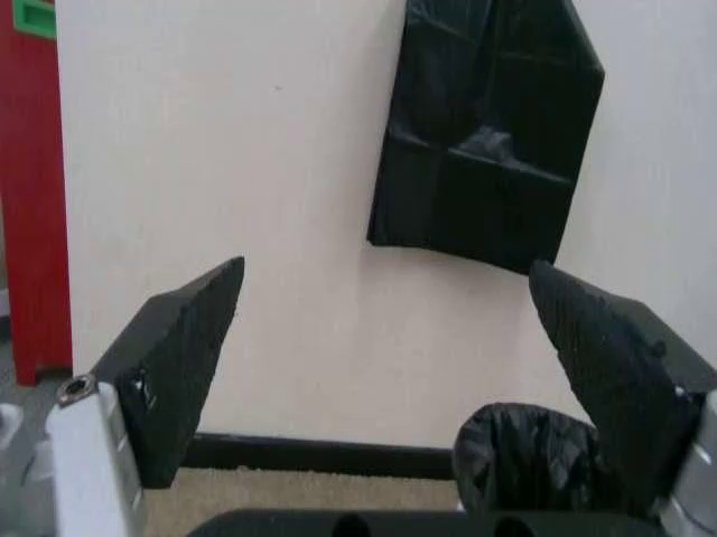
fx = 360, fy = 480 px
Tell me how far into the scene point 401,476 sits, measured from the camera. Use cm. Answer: 70.6 centimeters.
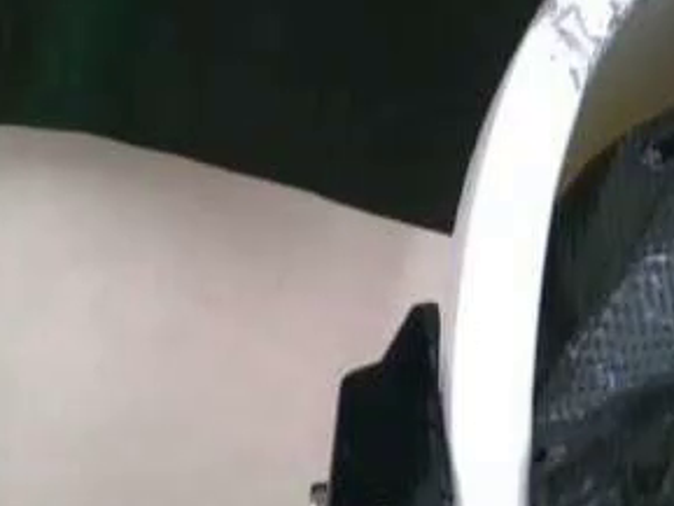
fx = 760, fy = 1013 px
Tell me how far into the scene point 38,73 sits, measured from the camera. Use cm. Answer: 29.8 centimeters.
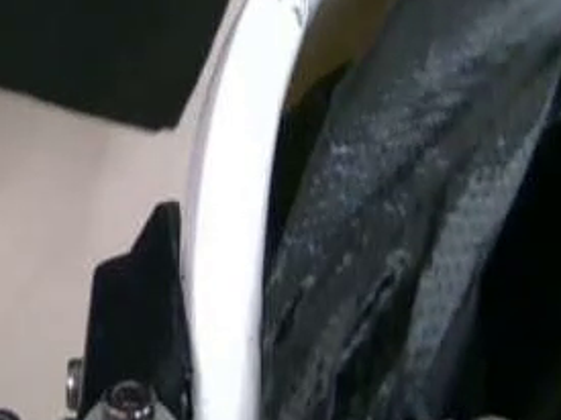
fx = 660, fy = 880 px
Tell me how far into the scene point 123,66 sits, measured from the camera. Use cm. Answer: 34.4 centimeters.
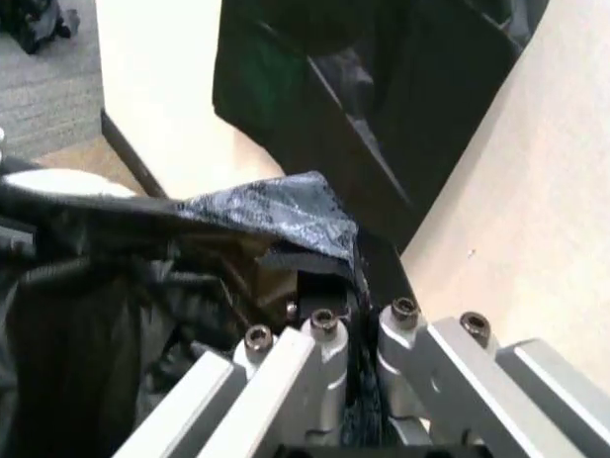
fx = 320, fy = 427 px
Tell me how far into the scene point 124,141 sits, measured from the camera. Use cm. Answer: 78.3 centimeters.
